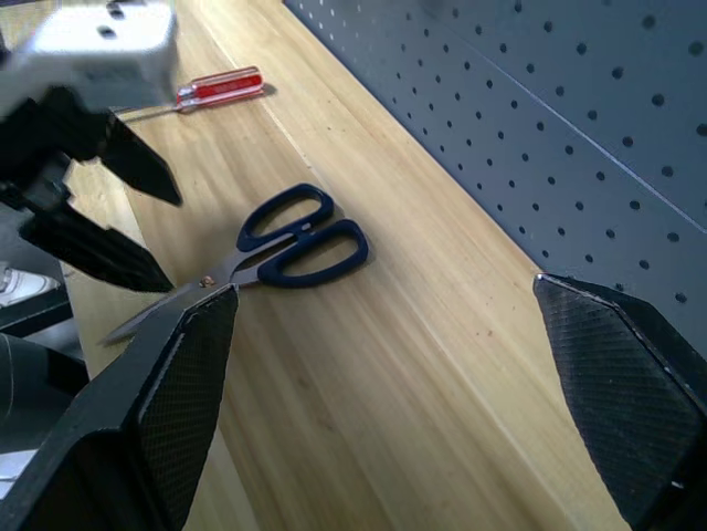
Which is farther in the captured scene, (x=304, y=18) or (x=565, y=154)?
(x=304, y=18)

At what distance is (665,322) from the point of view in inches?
2.81

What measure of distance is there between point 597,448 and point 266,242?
253 mm

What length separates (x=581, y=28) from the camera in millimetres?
213

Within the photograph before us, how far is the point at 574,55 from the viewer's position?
22.2 cm

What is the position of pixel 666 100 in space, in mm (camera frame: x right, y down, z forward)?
(143, -73, 194)

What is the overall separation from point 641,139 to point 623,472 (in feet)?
0.640

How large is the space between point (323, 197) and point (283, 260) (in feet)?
0.203

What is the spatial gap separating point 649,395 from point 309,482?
0.190m

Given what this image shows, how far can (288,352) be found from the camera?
0.261m

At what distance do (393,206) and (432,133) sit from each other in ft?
0.239

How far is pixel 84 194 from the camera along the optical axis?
1.066 ft

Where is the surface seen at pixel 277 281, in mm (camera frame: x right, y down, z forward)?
(-47, 12, 285)

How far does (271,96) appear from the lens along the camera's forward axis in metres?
0.411

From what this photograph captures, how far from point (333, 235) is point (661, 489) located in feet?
0.857

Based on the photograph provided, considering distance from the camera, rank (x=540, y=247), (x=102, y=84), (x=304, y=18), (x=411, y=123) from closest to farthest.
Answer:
1. (x=102, y=84)
2. (x=540, y=247)
3. (x=411, y=123)
4. (x=304, y=18)

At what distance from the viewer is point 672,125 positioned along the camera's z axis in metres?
0.196

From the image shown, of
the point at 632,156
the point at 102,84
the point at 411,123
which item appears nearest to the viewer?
the point at 102,84

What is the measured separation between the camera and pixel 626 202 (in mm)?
231

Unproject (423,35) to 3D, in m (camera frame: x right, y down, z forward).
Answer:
(0.054, -0.165, 0.315)

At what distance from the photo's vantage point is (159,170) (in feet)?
0.915

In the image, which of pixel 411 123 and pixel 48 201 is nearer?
pixel 48 201

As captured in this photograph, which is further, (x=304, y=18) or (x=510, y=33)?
(x=304, y=18)
